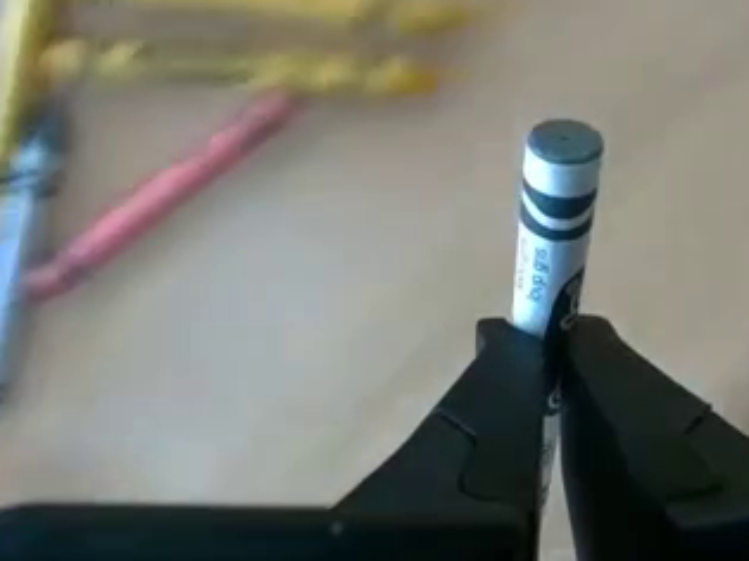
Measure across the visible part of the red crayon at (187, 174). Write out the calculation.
Actual size ≈ 8.6 cm
Opposite edges: (29, 294), (291, 97)
Size in pixels = √((291 - 29)² + (294 - 97)²) = 328 px
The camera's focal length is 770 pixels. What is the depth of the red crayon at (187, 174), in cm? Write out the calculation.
Distance from the camera = focal length × actual size / size in pixels = 770 × 8.6 / 328 = 20.2 cm
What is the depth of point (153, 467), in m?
0.217
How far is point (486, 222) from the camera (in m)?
0.200
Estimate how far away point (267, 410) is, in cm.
21.3
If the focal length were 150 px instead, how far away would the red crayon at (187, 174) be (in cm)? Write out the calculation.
Distance from the camera = focal length × actual size / size in pixels = 150 × 8.6 / 328 = 3.9 cm
